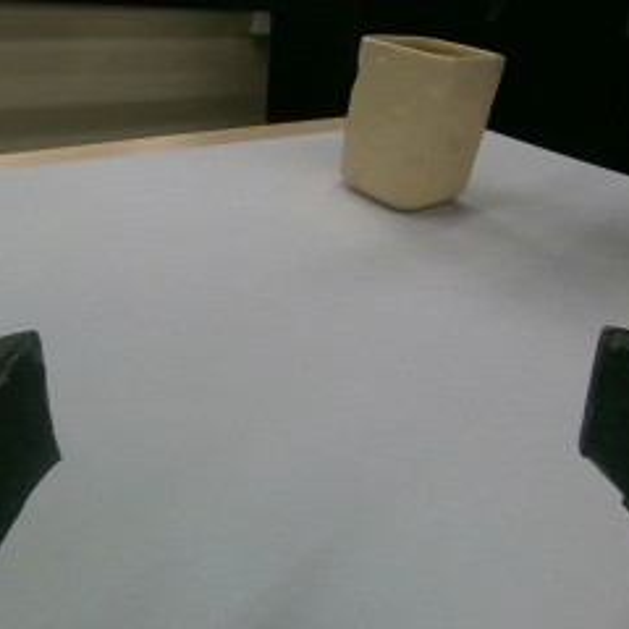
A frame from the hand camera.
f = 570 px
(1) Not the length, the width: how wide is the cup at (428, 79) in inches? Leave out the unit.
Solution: 3.8
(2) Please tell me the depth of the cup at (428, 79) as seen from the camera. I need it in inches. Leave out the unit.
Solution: 14.4
